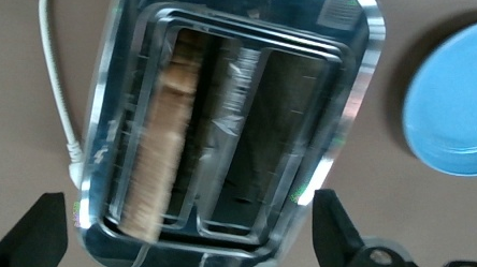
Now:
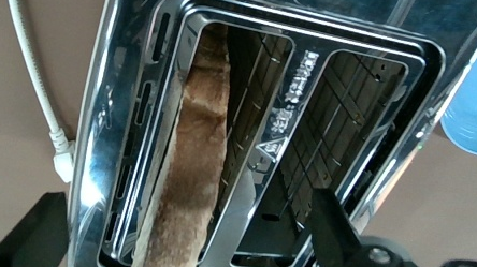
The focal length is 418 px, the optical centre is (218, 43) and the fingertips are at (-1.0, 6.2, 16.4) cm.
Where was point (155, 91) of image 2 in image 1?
[144, 80]
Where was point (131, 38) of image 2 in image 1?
[126, 39]
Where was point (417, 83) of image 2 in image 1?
[335, 76]
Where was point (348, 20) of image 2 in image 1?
[278, 27]
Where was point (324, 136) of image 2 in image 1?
[280, 127]
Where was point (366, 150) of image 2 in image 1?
[303, 132]
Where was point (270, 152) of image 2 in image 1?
[229, 128]
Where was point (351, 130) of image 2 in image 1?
[297, 119]
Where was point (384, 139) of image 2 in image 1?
[316, 124]
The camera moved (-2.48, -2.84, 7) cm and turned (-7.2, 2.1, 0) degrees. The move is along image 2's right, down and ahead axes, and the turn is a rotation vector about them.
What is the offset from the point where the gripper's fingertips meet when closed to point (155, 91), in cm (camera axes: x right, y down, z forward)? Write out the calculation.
Same point in image 1: (144, 80)
Lens distortion: small
With the camera's turn undone = (144, 80) rotated by (7.2, -2.1, 0) degrees = (128, 27)
Shift in y = 27 - 91 = -64 px
Pixels from centre = 27 - 43 = -16 px
Depth = (focal length · move down - pixels from centre · move ahead) / shift = (418 · (-2.84) - (-16) · 7) / (-64) = (-1187.12 - (-112)) / (-64) = -1075.12 / (-64) = 16.8 cm
Right of the camera = (x - centre x) · depth / focal length = (155 - 218) · 16.8 / 418 = -2.5 cm
Down from the camera = (y - centre y) · depth / focal length = (91 - 43) · 16.8 / 418 = 1.9 cm
Offset = (right, down, depth) - fingertips = (-2.5, 1.9, 16.8) - (-1.0, 6.2, 16.4) = (-1.5, -4.3, 0.4) cm
Would the fingertips close on that exact spot? no
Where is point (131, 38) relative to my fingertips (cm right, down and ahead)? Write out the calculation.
Same point in image 1: (126, 39)
Lens distortion: small
With the camera's turn undone = (126, 39) rotated by (7.2, -2.1, 0) degrees = (109, -14)
Shift in y = -14 - 38 = -52 px
Pixels from centre = -14 - 43 = -57 px
Depth = (focal length · move down - pixels from centre · move ahead) / shift = (418 · (-2.84) - (-57) · 7) / (-52) = (-1187.12 - (-399)) / (-52) = -788.12 / (-52) = 15.2 cm
Right of the camera = (x - centre x) · depth / focal length = (131 - 218) · 15.2 / 418 = -3.2 cm
Down from the camera = (y - centre y) · depth / focal length = (38 - 43) · 15.2 / 418 = -0.2 cm
Offset = (right, down, depth) - fingertips = (-3.2, -0.2, 15.2) - (-1.0, 6.2, 16.4) = (-2.2, -6.4, -1.2) cm
Would the fingertips close on that exact spot? no
